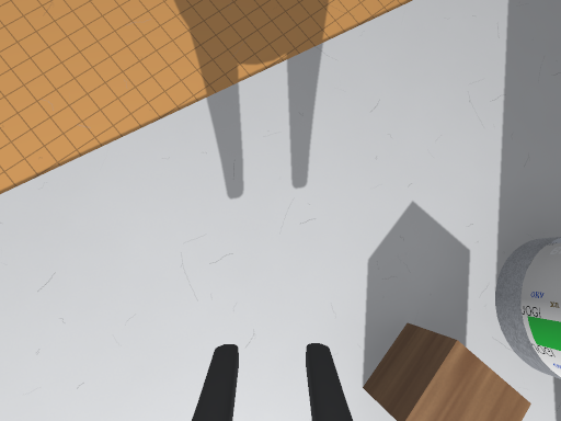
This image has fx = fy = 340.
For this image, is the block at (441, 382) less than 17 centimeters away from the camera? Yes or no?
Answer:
Yes.
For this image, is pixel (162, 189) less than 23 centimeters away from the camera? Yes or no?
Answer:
Yes.
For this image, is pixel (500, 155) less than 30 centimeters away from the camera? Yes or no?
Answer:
Yes.
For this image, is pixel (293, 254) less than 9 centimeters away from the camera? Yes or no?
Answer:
No.
